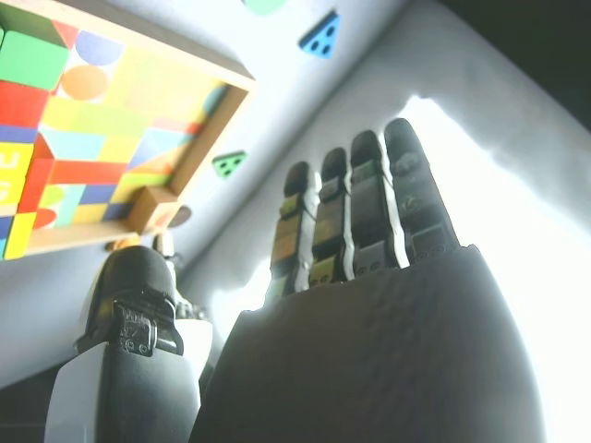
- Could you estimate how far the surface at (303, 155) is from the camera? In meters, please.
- Roughly 0.624 meters from the viewpoint.
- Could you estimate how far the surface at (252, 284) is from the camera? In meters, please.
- Roughly 0.698 meters from the viewpoint.
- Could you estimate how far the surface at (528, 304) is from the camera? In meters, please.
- Roughly 0.487 meters from the viewpoint.
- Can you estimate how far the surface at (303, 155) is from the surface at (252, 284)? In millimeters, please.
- I'd say 326 millimeters.
